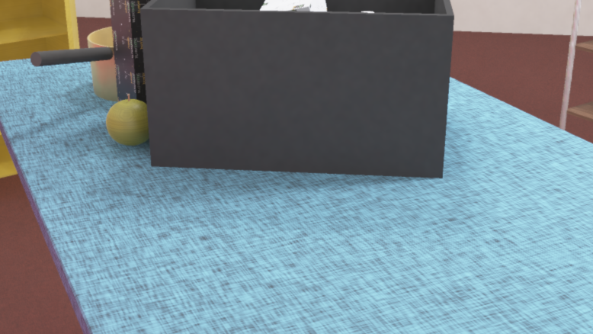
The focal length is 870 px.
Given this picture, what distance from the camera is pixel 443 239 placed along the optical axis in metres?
1.01

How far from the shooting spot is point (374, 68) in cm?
112.2

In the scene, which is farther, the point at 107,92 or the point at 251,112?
the point at 107,92

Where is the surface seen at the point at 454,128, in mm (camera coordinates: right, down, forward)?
(244, -59, 1350)

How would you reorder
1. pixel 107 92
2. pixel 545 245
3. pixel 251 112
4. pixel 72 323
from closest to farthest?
1. pixel 545 245
2. pixel 251 112
3. pixel 107 92
4. pixel 72 323

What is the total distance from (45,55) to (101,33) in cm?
26.1

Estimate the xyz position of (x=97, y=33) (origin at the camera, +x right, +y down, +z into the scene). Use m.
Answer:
(-0.351, -0.236, 1.533)

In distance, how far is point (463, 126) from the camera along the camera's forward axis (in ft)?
4.46

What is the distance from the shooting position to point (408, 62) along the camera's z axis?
3.659ft

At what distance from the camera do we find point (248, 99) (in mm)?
1156

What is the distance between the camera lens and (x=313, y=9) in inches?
47.57

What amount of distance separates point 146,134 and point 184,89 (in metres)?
0.14

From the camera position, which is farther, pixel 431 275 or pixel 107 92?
pixel 107 92

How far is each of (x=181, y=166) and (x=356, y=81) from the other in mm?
270

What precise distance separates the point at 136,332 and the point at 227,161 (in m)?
0.40

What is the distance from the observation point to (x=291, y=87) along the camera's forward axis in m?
1.14

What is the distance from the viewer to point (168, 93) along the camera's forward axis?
1.17 metres

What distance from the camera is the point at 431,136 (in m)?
1.15

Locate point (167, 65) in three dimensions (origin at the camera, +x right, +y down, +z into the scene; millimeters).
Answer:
(-171, -133, 1150)

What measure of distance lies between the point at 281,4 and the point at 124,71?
11.28 inches

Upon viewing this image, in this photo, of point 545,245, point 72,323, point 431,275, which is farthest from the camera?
point 72,323

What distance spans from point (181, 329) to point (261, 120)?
402 millimetres
